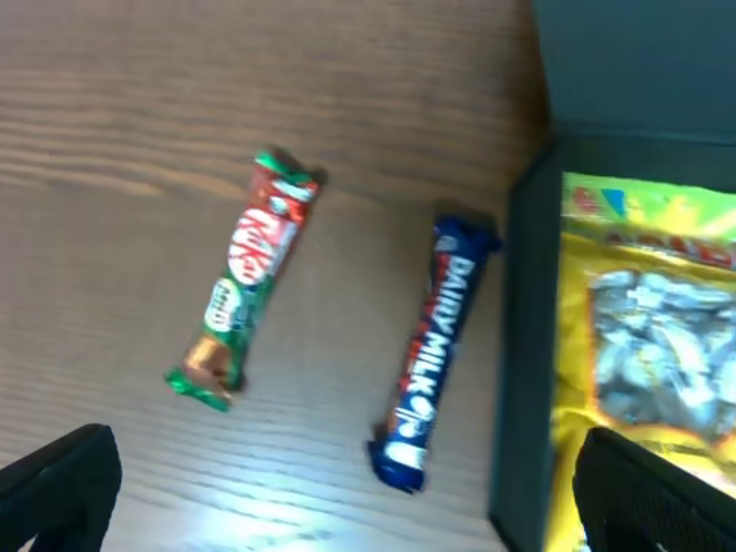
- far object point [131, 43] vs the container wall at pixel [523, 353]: point [131, 43]
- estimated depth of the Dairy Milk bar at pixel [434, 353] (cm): 25.2
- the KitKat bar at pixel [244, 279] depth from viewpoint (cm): 26.3
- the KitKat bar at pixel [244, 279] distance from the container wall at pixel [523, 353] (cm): 14.5
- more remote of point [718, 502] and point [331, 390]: point [331, 390]
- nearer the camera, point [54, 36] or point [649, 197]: point [649, 197]
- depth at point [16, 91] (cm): 31.5
